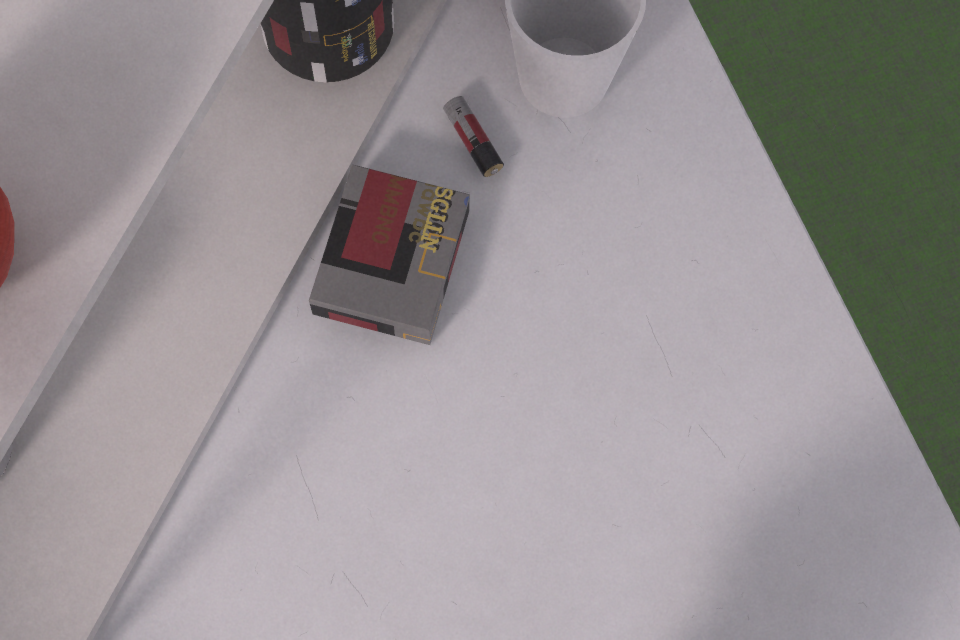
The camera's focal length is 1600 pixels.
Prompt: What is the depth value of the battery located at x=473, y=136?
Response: Roughly 94.7cm

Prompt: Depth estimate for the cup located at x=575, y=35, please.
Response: Roughly 97.6cm

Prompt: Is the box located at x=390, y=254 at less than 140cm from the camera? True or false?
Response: True

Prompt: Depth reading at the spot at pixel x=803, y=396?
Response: Roughly 91.6cm

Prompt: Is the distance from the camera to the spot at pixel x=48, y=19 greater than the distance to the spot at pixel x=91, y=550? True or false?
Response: False

